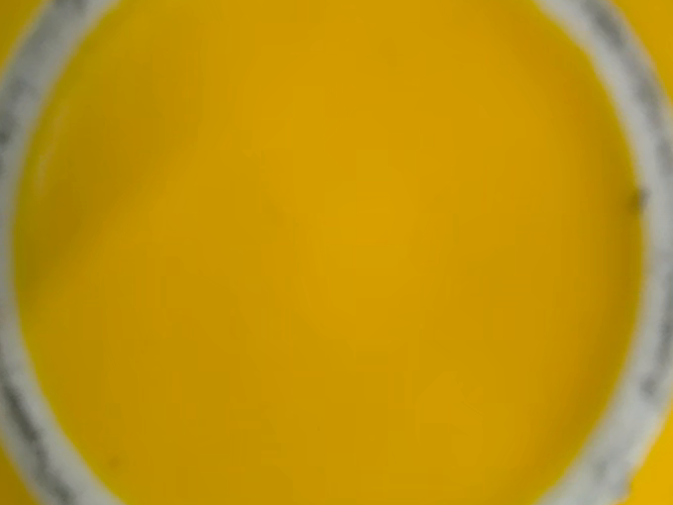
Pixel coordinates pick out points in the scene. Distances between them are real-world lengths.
A straight line from the point at (399, 276) to the point at (562, 137) would be 0.6 in long.
From the viewpoint of this photo, the point at (289, 281) is 2.1 in away.
The straight-line distance between the point at (289, 281) and the point at (530, 346) is 0.8 in.
In this image, the depth of the point at (399, 276) is roughly 2.1 in.
The estimated depth of the point at (519, 226) from the camera is 2.2 in.
